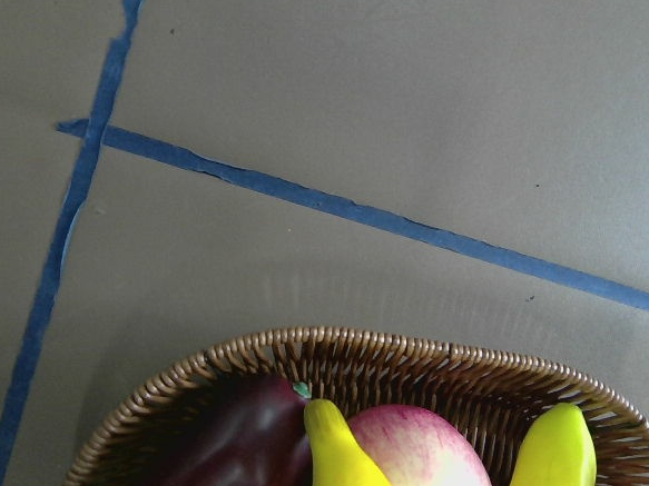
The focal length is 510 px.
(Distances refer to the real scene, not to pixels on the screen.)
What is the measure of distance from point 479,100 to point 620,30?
3.52 inches

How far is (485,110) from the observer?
27.2cm

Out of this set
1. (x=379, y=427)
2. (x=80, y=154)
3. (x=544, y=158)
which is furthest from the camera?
(x=544, y=158)

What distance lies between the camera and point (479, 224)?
0.277 meters

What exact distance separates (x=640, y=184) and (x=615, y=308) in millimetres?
72

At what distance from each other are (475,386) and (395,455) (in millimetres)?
71

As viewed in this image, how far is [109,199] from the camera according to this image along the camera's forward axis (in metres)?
0.254

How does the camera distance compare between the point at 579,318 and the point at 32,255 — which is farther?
the point at 579,318

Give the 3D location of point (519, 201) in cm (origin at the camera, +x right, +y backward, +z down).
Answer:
(10.6, -27.8, -2.2)

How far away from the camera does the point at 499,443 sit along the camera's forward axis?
0.281 metres

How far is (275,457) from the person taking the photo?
0.212 meters

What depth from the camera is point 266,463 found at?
0.693 feet

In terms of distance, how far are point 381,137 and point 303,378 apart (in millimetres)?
130

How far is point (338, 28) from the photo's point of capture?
0.260 metres

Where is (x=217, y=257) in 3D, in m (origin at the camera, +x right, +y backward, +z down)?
(-0.054, -0.262, 0.007)

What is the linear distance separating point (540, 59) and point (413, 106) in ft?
0.244

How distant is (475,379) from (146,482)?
0.158 m

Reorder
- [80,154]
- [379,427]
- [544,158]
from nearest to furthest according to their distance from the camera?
[379,427]
[80,154]
[544,158]

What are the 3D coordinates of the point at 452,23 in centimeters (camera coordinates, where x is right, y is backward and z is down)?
(6.7, -26.6, -11.4)

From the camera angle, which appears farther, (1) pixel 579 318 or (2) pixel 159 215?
(1) pixel 579 318

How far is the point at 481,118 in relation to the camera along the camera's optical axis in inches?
10.71

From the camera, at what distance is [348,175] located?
0.874ft

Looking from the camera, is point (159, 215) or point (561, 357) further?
point (561, 357)
